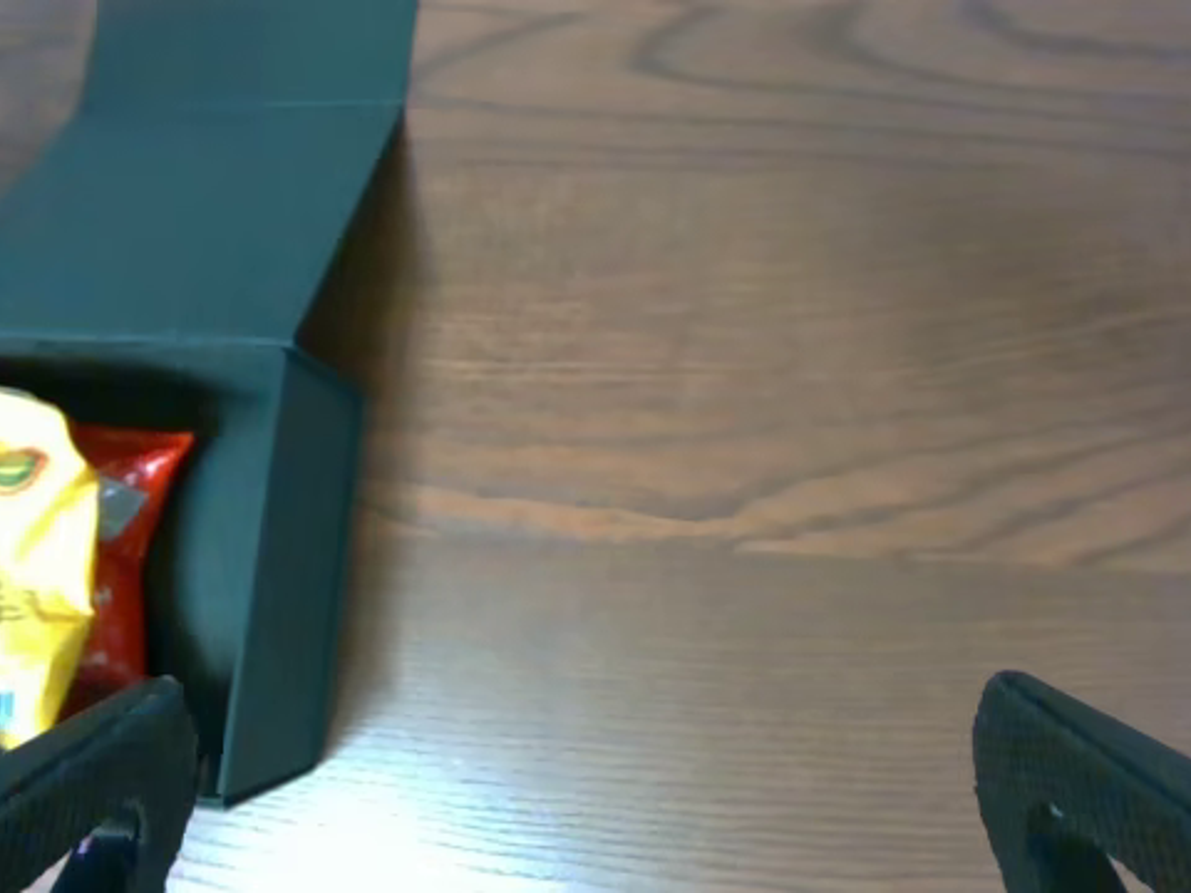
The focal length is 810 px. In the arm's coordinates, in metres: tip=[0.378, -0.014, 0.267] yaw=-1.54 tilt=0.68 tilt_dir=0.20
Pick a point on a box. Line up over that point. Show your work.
Box: pixel (120, 298)
Spot straight below the gripper: (657, 664)
Error right in the image ≈ -0.229 m
Error up in the image ≈ 0.154 m
Image right, in the arm's axes = (cos(yaw), sin(yaw)) = (cos(-1.54), sin(-1.54)) = (0.031, -1.000)
Image up, in the arm's axes = (-sin(yaw), cos(yaw)) = (1.000, 0.031)
Move = error right · image right + error up · image up = -0.229 · (0.031, -1.000) + 0.154 · (1.000, 0.031) = (0.147, 0.234) m
New position = tip + move = (0.378, -0.014) + (0.147, 0.234) = (0.525, 0.220) m
Distance to move = √(0.147² + 0.234²) = 0.276 m
Lined up before the move (within 0.02 m)? 0.276 ≥ 0.02, so no
